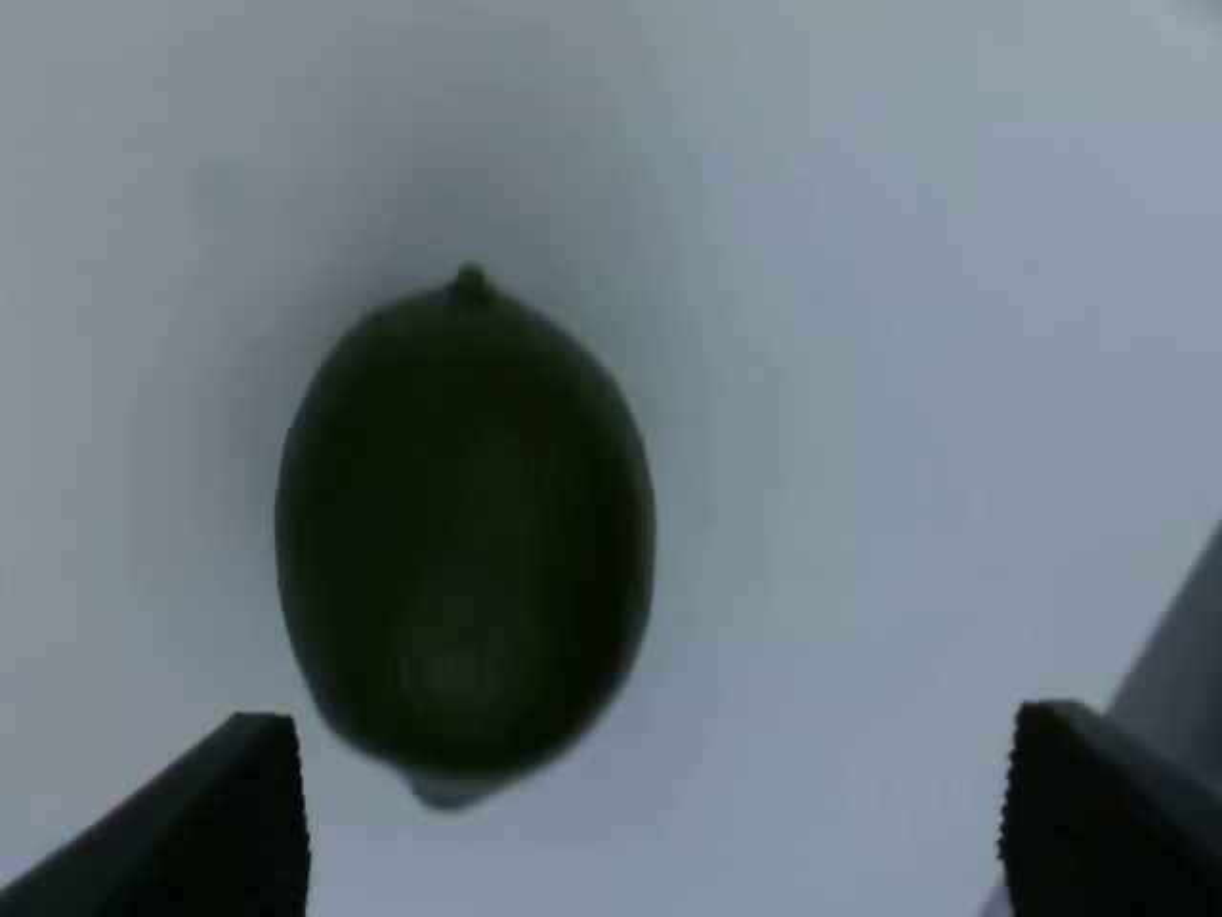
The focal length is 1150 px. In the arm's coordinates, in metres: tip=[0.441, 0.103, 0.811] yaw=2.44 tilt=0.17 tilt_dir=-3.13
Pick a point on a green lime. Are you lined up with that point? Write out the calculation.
Green lime: pixel (463, 545)
Spot straight below the gripper: (607, 602)
Error right in the image ≈ -0.019 m
Error up in the image ≈ 0.010 m
Image right, in the arm's axes = (cos(yaw), sin(yaw)) = (cos(2.44), sin(2.44)) = (-0.764, 0.645)
Image up, in the arm's axes = (-sin(yaw), cos(yaw)) = (-0.645, -0.764)
Move = error right × image right + error up × image up = -0.019 × (-0.764, 0.645) + 0.010 × (-0.645, -0.764) = (0.008, -0.020) m
Target = tip + move = (0.441, 0.103) + (0.008, -0.020) = (0.449, 0.083) m
Distance to move = √(0.008² + (-0.020)²) = 0.022 m
Lined up (within 0.02 m)? 0.022 ≥ 0.02, so no
